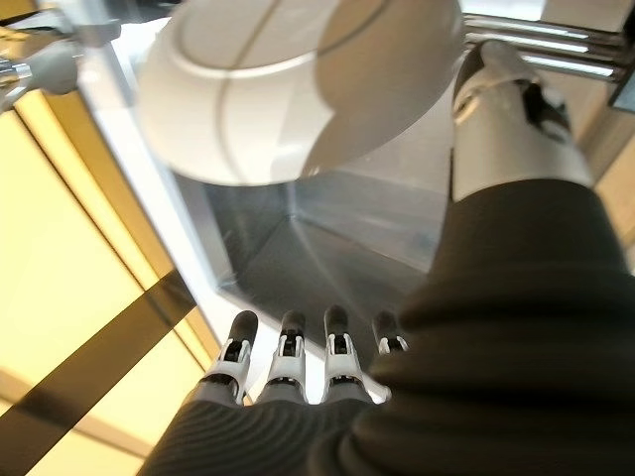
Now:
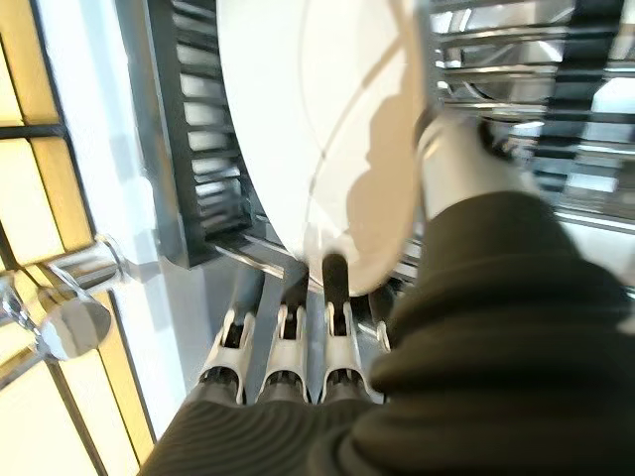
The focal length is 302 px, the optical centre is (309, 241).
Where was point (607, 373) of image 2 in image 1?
on the gripper
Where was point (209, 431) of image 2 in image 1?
on the gripper
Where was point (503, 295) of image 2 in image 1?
on the gripper
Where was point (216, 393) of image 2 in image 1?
on the gripper
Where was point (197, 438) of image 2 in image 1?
on the gripper
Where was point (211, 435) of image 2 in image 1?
on the gripper
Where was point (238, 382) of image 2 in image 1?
on the gripper
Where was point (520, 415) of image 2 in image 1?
on the gripper
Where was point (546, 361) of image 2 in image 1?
on the gripper
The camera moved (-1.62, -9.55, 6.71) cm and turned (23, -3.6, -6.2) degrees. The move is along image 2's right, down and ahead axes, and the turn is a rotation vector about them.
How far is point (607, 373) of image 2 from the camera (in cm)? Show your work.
In image 1: it moves with the camera, so can't triangulate
Estimated depth ≈ 4.1 cm
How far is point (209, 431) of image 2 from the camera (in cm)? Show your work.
In image 1: it moves with the camera, so can't triangulate
Estimated depth ≈ 6.7 cm
